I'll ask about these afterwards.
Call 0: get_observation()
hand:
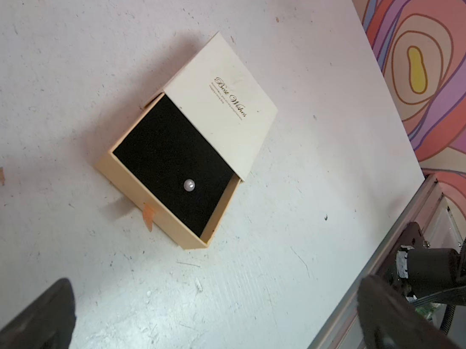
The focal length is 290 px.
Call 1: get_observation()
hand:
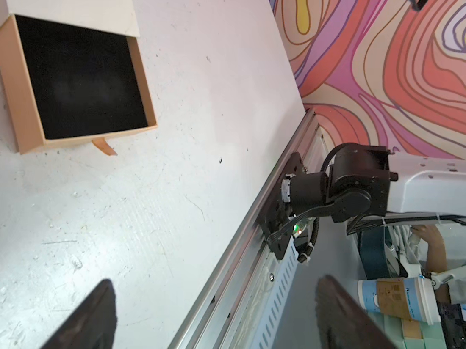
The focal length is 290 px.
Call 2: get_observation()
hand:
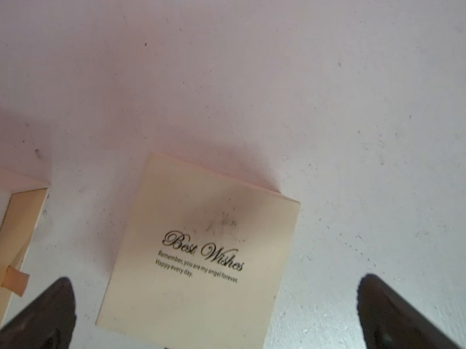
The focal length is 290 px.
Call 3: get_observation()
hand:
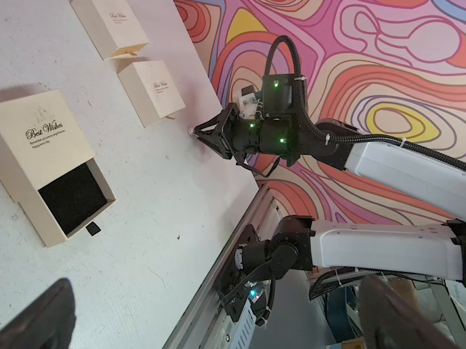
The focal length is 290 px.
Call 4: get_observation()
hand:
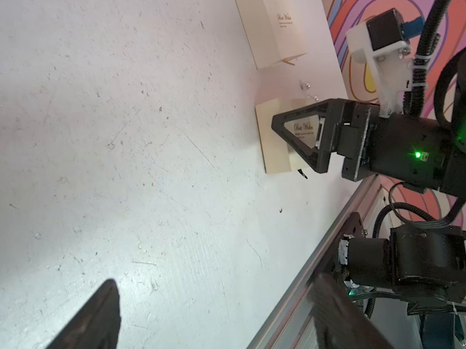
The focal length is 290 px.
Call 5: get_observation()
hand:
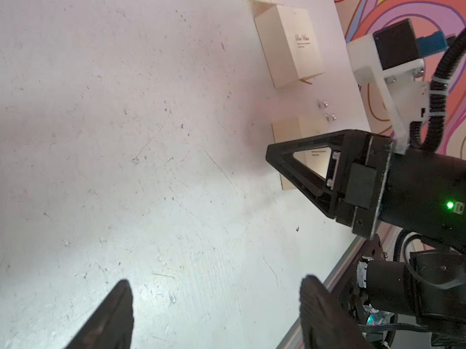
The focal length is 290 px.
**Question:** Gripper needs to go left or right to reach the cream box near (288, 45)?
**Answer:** right

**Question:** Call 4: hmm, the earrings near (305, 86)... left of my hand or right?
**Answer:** right

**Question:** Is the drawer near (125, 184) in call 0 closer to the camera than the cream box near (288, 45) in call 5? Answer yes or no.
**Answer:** yes

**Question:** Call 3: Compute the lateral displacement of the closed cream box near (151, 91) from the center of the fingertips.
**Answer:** 0.095 m to the left

